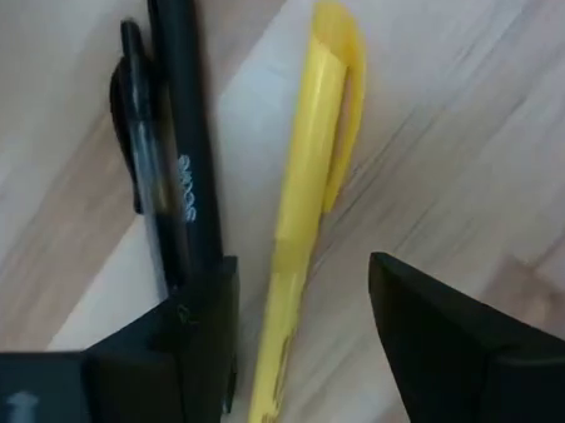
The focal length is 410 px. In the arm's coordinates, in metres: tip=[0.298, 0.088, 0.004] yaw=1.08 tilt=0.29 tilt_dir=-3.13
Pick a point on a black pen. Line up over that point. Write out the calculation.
Black pen: at (189, 101)
Where the gripper would land: (302, 267)
Offset right in the image ≈ -0.032 m
Offset up in the image ≈ 0.047 m
Image right, in the arm's axes = (cos(yaw), sin(yaw)) = (cos(1.08), sin(1.08)) = (0.471, 0.882)
Image up, in the arm's axes = (-sin(yaw), cos(yaw)) = (-0.882, 0.471)
Move = offset right × image right + offset up × image up = -0.032 × (0.471, 0.882) + 0.047 × (-0.882, 0.471) = (-0.057, -0.006) m
New position = tip + move = (0.298, 0.088) + (-0.057, -0.006) = (0.241, 0.082) m
Length of the move = √((-0.057)² + (-0.006)²) = 0.057 m
Lined up before moving (within 0.02 m)? 0.057 ≥ 0.02, so no
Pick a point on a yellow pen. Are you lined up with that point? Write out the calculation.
Yellow pen: at (337, 51)
Where the gripper would land: (302, 267)
Offset right in the image ≈ 0.009 m
Offset up in the image ≈ 0.058 m
Image right, in the arm's axes = (cos(yaw), sin(yaw)) = (cos(1.08), sin(1.08)) = (0.471, 0.882)
Image up, in the arm's axes = (-sin(yaw), cos(yaw)) = (-0.882, 0.471)
Move = offset right × image right + offset up × image up = 0.009 × (0.471, 0.882) + 0.058 × (-0.882, 0.471) = (-0.047, 0.035) m
New position = tip + move = (0.298, 0.088) + (-0.047, 0.035) = (0.251, 0.123) m
Length of the move = √((-0.047)² + 0.035²) = 0.059 m
Lined up (within 0.02 m)? 0.059 ≥ 0.02, so no
